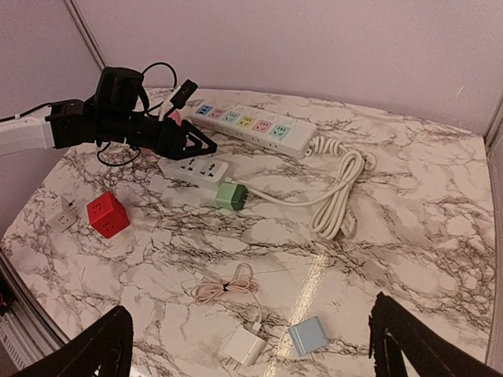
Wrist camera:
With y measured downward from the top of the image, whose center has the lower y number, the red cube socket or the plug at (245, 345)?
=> The red cube socket.
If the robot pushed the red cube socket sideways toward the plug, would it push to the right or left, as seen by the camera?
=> Right.
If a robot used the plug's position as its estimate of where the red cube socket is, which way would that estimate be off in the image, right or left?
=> Right.
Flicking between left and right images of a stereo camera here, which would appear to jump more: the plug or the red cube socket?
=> The plug.
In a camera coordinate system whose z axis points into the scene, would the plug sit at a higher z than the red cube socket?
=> No.
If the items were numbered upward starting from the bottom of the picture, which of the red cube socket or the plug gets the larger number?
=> The red cube socket.
